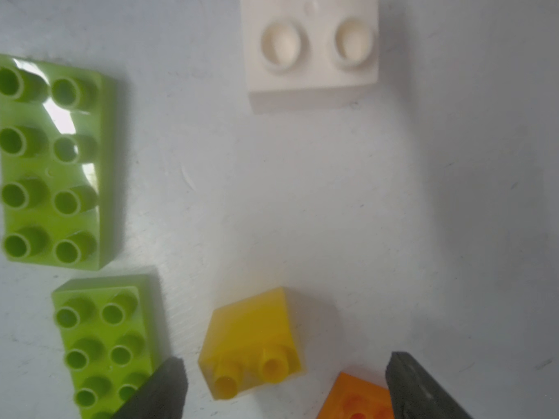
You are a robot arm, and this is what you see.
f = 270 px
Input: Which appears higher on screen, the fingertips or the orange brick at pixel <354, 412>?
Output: The fingertips.
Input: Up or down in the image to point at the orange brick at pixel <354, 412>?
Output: Down.
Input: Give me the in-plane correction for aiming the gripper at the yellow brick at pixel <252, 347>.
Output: Left: 0.3 inches / up: 0.4 inches.
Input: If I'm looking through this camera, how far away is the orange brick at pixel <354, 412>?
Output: 4.6 inches.
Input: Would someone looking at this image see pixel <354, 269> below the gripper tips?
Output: No.
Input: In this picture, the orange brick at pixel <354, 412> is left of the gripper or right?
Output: Right.
